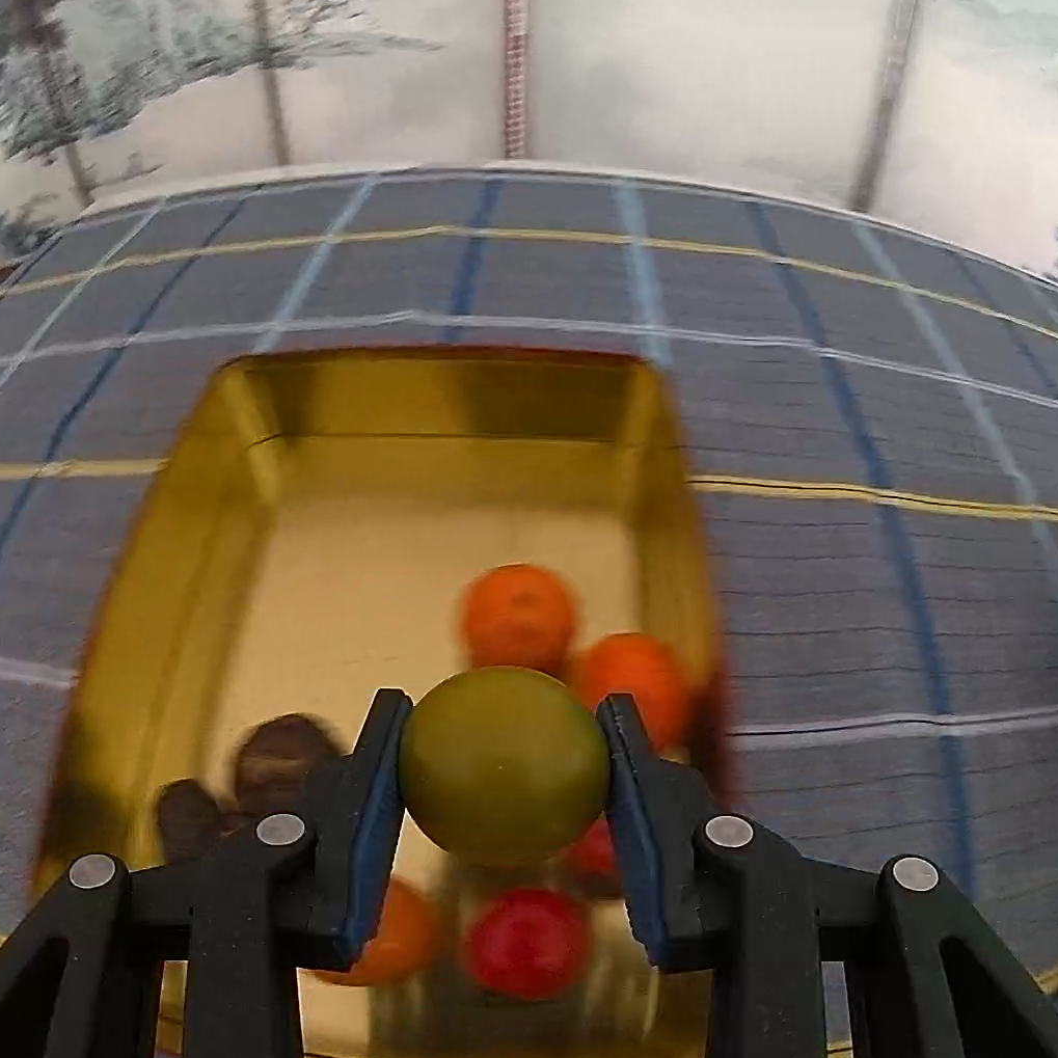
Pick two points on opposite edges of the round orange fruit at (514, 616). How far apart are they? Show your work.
Actual size ≈ 3.5 cm
Opposite edges: (461, 612), (576, 622)
Apparent size = √((576 − 461)² + (622 − 612)²) = 115 px
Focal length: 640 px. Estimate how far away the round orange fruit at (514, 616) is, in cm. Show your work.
Depth = focal length × actual size / apparent size = 640 × 3.5 / 115 = 19.5 cm
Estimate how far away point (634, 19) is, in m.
0.573
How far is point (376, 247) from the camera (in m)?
0.379
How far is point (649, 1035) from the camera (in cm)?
13.5
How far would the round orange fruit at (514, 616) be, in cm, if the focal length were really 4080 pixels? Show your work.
Depth = focal length × actual size / apparent size = 4080 × 3.5 / 115 = 124.2 cm
